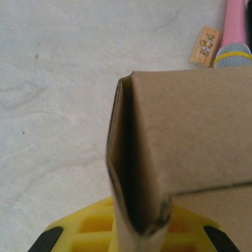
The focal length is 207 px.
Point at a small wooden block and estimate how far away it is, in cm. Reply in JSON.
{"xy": [204, 46], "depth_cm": 31.2}
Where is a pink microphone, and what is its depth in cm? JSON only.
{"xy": [233, 31], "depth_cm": 30.0}
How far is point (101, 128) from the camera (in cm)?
29.8
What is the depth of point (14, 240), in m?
0.269
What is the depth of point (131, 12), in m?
0.324
